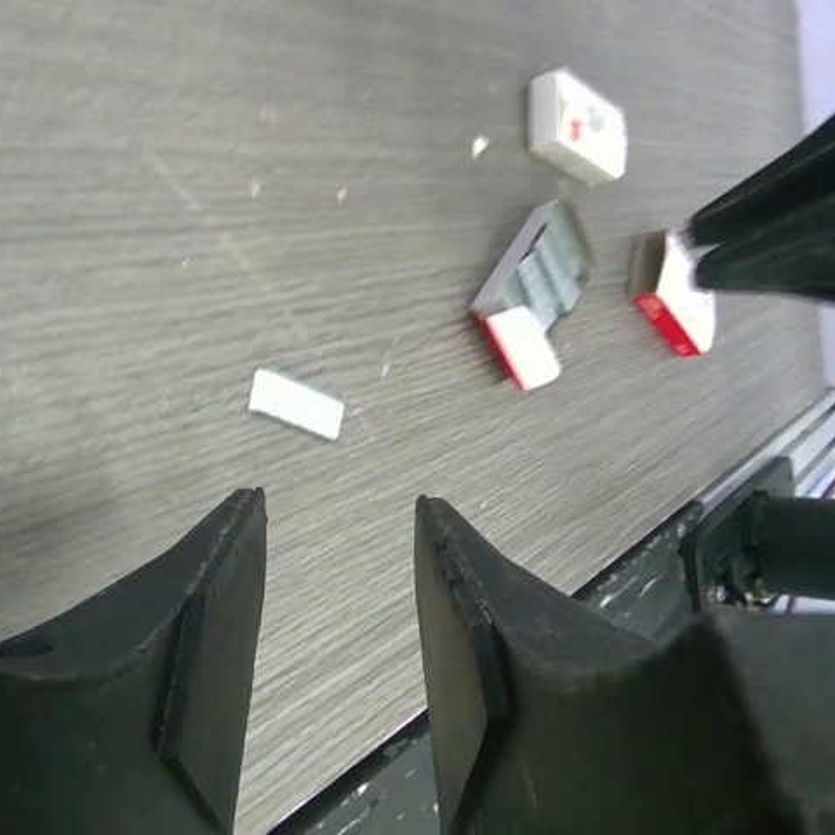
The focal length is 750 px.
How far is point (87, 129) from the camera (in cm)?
17.3
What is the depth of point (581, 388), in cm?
33.8
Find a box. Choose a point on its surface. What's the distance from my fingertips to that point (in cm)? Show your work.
Where the fingertips would meet: pixel (336, 513), depth ≈ 14.9 cm
Box: pixel (578, 122), depth ≈ 30.6 cm
Forward = object depth - fingertip depth = 30.6 - 14.9 = 15.7 cm
Right of the fingertips ≈ 9.6 cm
Down from the fingertips ≈ -14.1 cm
Distance = sqrt(forward^2 + right^2 + down^2) = sqrt(15.7^2 + 9.6^2 + (-14.1)^2) = 23.2 cm
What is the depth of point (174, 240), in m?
0.189
